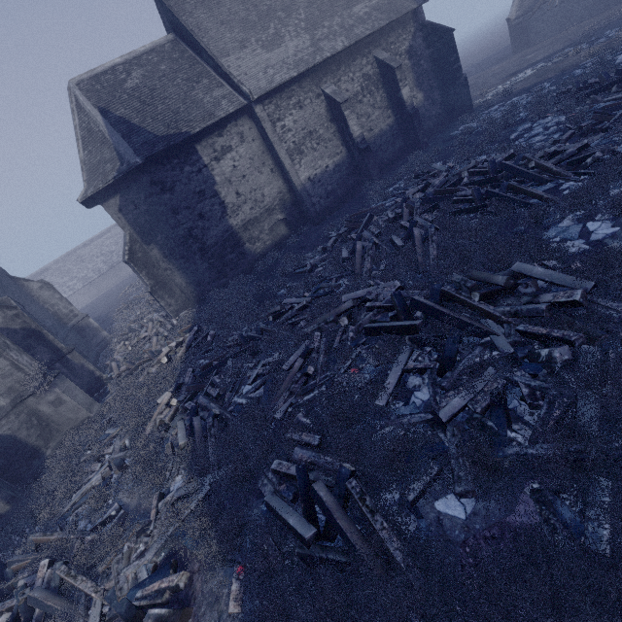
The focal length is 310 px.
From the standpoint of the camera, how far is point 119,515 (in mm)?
6910

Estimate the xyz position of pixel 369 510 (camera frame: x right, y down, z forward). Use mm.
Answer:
(767, 2606, 4059)

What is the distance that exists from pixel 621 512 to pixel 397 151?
834 inches

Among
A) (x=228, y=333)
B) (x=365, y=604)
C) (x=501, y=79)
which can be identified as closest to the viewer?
(x=365, y=604)

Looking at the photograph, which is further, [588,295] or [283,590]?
[588,295]

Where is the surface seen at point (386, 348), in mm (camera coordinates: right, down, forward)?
(1549, 769, 6395)

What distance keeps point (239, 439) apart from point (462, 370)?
4591 millimetres

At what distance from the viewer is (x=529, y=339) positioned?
4.89m

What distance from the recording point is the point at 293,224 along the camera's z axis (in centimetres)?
1838

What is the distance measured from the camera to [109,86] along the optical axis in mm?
14953

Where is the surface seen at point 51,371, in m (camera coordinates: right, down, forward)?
(-9.35, 2.19, 11.19)

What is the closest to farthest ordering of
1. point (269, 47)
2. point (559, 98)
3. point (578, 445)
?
point (578, 445)
point (559, 98)
point (269, 47)

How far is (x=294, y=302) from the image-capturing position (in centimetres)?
1060

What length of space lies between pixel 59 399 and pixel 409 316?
12.3m

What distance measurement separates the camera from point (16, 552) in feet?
24.2

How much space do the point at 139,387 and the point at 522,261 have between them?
12517 millimetres

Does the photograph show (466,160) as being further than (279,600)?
Yes

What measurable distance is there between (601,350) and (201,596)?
22.8ft

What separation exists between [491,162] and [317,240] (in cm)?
814

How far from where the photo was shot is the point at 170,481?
7.06 m

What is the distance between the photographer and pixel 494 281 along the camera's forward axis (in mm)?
6156

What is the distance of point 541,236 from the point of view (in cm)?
734

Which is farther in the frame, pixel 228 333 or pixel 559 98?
pixel 559 98
